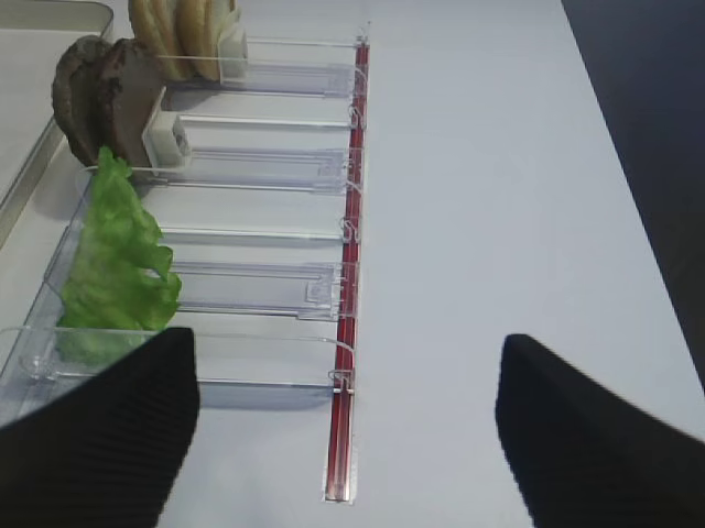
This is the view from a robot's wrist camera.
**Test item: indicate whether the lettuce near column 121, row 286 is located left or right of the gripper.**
left

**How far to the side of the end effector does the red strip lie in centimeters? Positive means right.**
-0.8

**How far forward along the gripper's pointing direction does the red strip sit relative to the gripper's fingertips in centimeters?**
12.0

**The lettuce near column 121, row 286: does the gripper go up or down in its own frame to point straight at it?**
down

